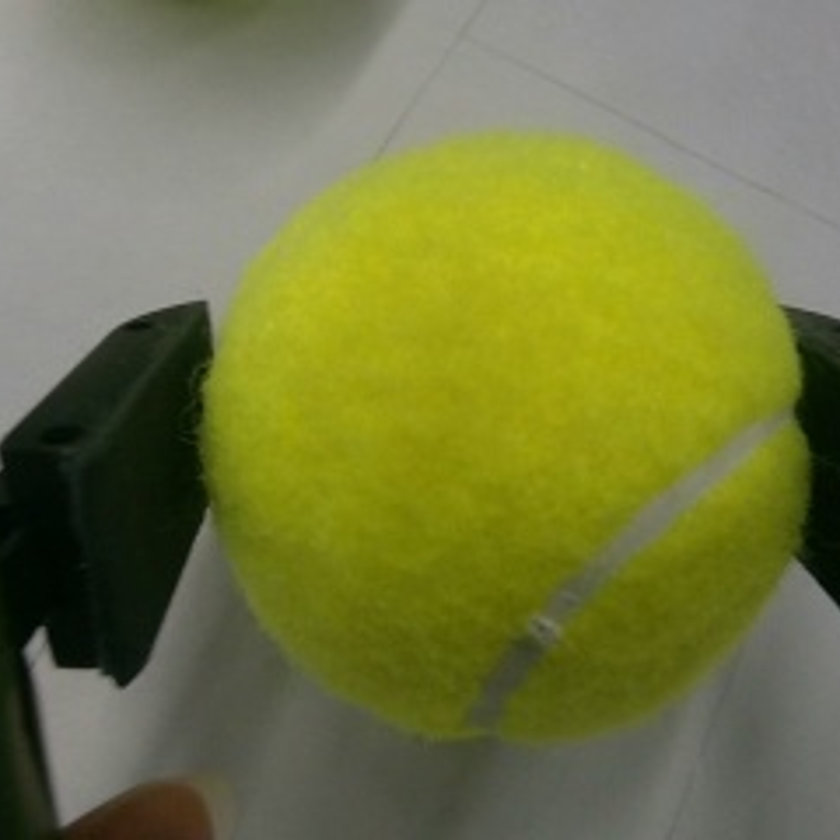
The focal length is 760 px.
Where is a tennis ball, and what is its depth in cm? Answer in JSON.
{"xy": [505, 446], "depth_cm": 6.0}
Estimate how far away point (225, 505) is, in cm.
6.7
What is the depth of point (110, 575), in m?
0.074
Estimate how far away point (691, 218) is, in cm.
6.6
